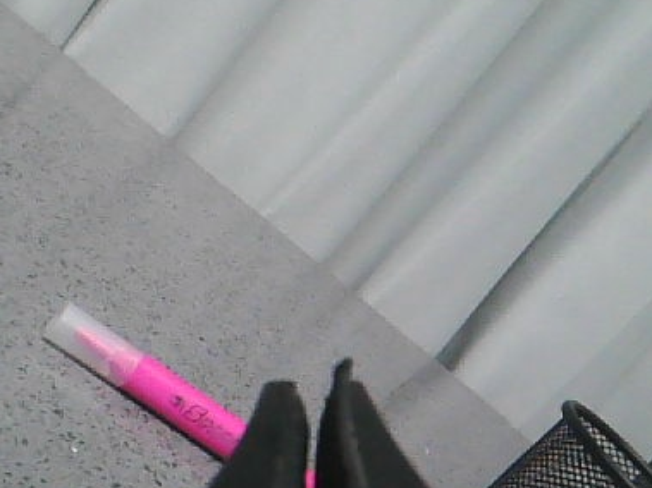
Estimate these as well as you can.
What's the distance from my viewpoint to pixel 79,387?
about 306 millimetres
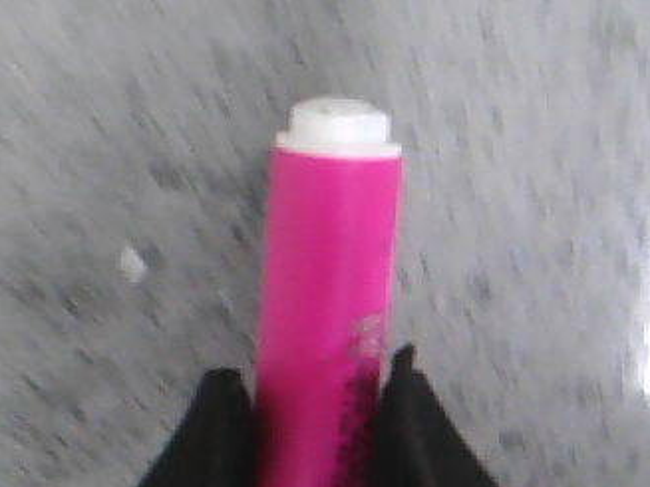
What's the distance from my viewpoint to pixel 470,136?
about 180 millimetres
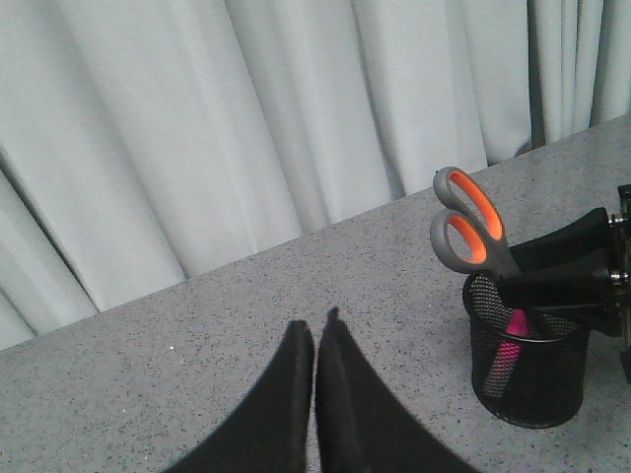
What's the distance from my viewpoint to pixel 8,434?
about 453 millimetres
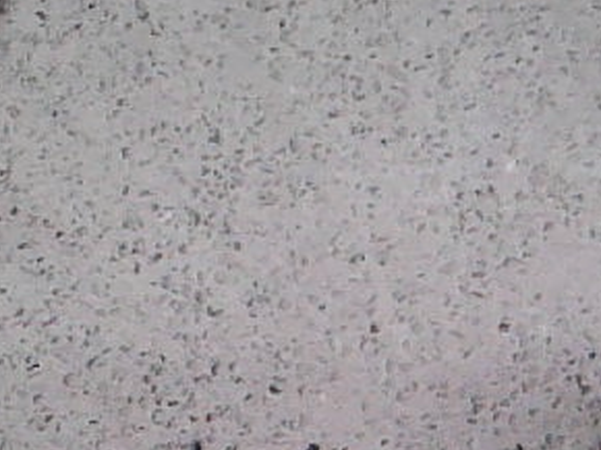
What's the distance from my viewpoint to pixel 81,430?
about 244 millimetres
